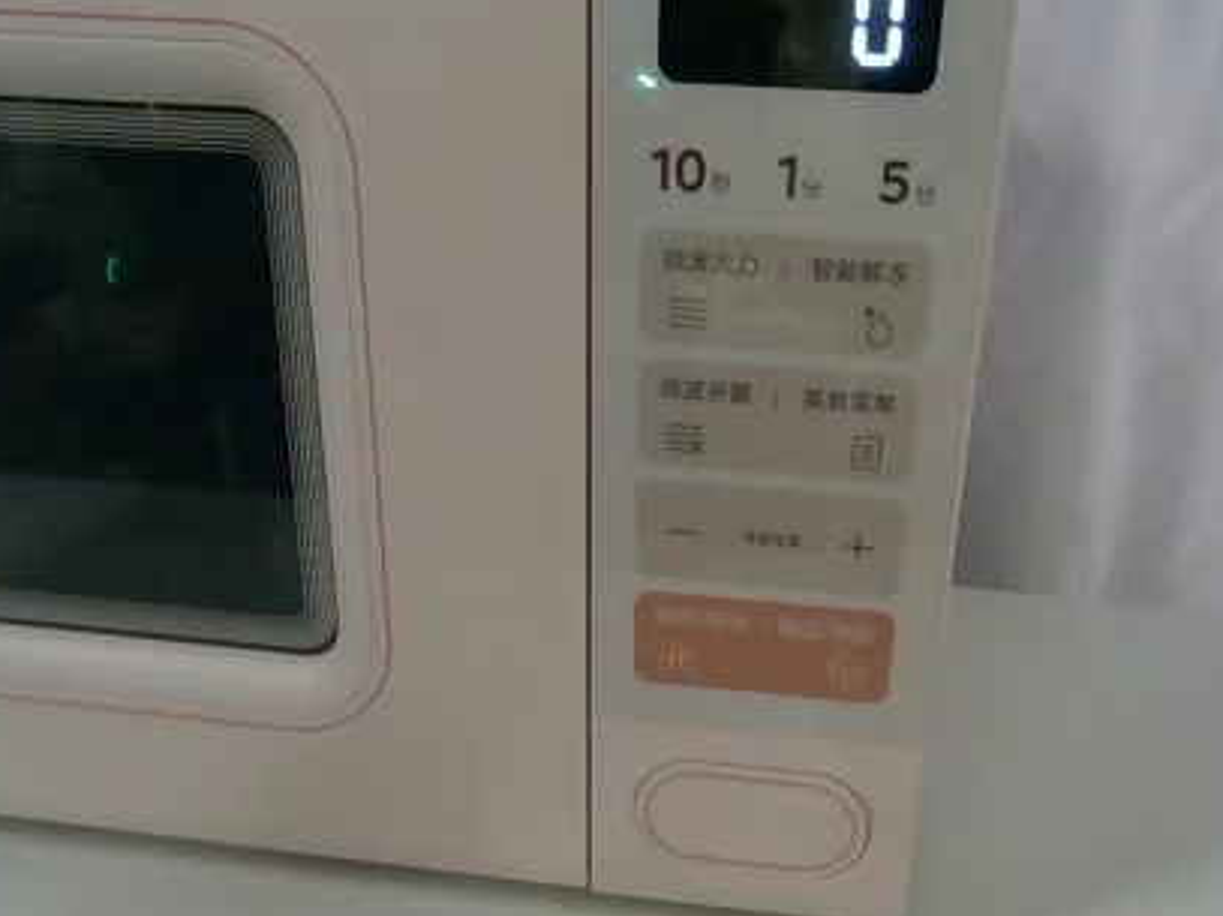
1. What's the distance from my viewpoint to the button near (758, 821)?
0.289 m
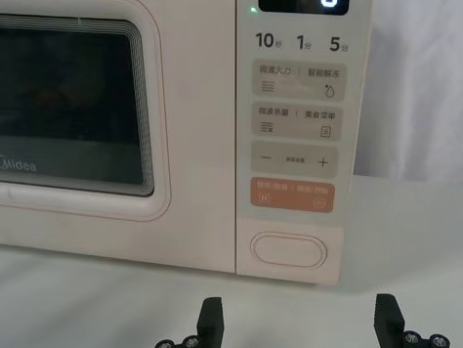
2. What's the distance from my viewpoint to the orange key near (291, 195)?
0.271 m
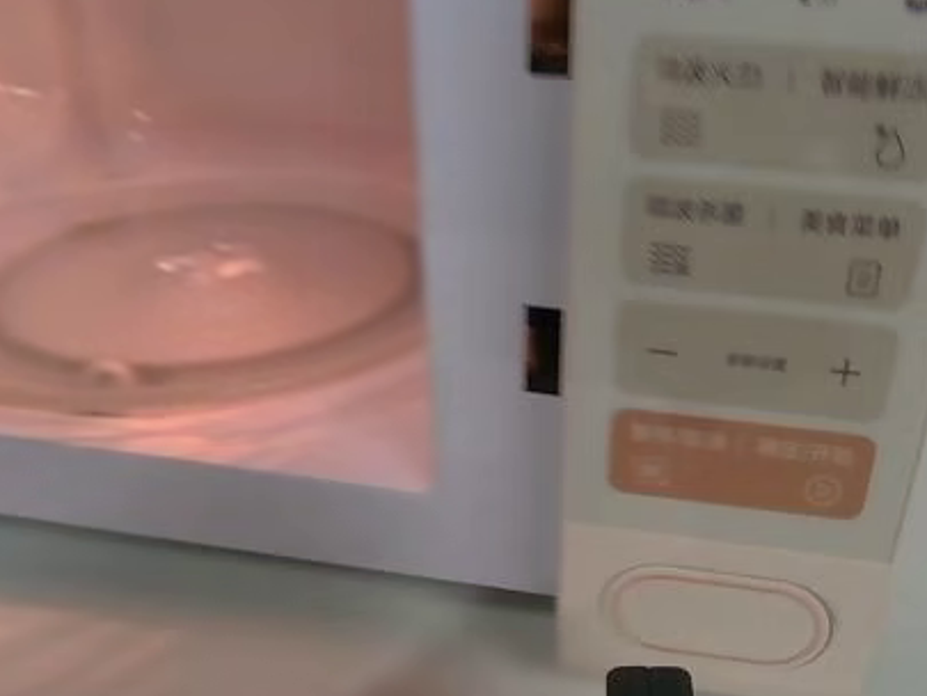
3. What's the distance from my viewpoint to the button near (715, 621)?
0.228 m
